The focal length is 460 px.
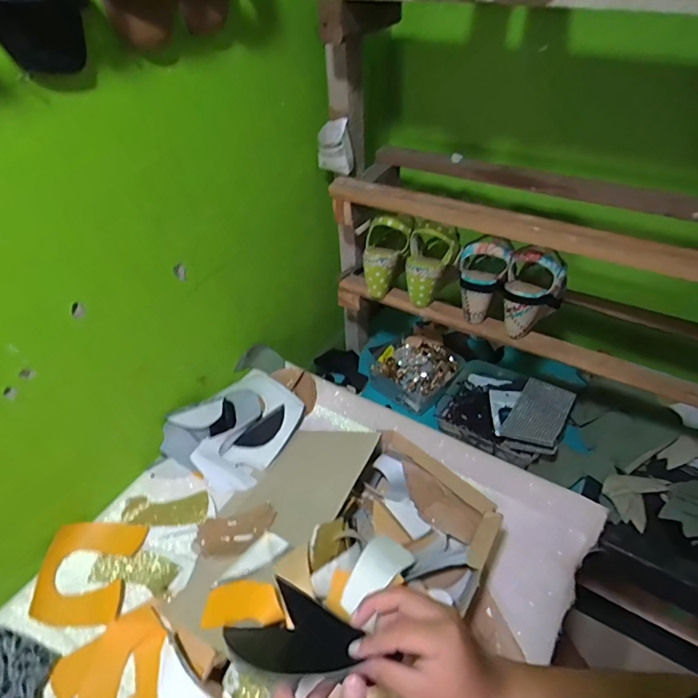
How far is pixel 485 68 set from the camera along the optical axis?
1.022 metres

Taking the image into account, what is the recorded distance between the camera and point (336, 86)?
760 mm

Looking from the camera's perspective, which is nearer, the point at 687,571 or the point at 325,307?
the point at 687,571

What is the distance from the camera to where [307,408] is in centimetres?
82.3

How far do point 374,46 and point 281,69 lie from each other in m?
0.304

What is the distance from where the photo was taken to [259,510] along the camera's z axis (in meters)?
0.645

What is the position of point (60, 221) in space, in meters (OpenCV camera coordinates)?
(-0.315, -0.139, 0.504)

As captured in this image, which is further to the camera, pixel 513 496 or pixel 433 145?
pixel 433 145

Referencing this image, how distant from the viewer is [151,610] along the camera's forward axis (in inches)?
22.79

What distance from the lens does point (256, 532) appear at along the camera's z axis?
0.616 m

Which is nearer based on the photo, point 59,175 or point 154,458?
point 59,175

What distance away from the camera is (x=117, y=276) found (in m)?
0.580

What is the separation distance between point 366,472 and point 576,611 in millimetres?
974

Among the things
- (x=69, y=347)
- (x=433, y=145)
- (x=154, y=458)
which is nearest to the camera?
(x=69, y=347)

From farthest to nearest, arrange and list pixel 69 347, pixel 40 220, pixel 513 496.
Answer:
1. pixel 513 496
2. pixel 69 347
3. pixel 40 220

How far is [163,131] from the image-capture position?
58.8cm

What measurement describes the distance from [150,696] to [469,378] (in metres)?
0.749

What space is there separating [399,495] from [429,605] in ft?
0.946

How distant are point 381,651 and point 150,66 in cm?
62.5

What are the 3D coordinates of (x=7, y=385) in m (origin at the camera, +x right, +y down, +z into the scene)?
(-0.380, 0.040, 0.512)

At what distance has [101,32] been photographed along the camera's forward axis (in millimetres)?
464

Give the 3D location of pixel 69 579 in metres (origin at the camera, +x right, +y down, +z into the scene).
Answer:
(-0.374, 0.308, 0.616)

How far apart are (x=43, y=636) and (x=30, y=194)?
0.520 m
